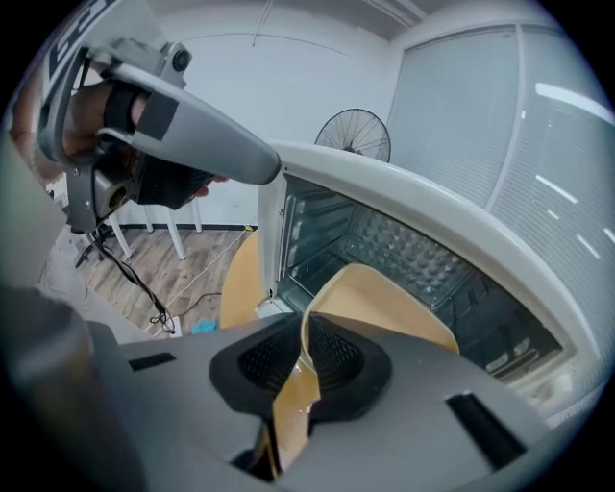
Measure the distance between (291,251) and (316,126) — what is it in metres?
1.52

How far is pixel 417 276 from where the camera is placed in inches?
11.46

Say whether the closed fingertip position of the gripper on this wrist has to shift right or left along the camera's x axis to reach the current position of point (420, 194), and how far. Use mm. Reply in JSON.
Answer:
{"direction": "right", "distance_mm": 64}

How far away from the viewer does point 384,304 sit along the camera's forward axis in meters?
0.14

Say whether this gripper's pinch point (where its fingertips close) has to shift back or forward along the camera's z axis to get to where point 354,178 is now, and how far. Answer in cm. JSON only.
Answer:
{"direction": "back", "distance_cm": 2.5}

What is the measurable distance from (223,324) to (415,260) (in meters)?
0.41

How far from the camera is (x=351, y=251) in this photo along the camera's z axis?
392 mm

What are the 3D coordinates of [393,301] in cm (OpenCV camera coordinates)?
(9.2, 6.3, 13.9)

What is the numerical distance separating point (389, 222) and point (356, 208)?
0.272 ft

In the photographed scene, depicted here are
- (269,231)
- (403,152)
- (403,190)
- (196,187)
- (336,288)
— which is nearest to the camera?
(403,190)

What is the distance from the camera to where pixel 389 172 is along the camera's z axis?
0.07 metres

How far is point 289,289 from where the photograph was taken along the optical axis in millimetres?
272

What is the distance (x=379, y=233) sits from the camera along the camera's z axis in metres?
0.33

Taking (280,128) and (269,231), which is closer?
(269,231)

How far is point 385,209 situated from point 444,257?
0.949 feet

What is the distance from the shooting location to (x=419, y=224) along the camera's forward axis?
70 mm

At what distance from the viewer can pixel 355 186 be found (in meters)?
0.09

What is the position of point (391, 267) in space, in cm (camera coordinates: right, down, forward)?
(20.5, 6.1, 33.0)

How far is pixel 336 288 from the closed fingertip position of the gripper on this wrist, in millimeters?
52

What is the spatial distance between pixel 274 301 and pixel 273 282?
5.1 cm

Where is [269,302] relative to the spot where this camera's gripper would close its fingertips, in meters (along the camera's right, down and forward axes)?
(-0.065, 0.053, 0.138)

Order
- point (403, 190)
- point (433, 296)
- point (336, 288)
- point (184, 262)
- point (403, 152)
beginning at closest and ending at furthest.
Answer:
1. point (403, 190)
2. point (336, 288)
3. point (433, 296)
4. point (403, 152)
5. point (184, 262)

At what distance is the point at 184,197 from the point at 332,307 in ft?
0.54

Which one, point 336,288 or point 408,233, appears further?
point 408,233

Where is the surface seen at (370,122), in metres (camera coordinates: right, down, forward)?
(0.476, -0.943, 0.884)

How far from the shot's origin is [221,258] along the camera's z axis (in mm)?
1247
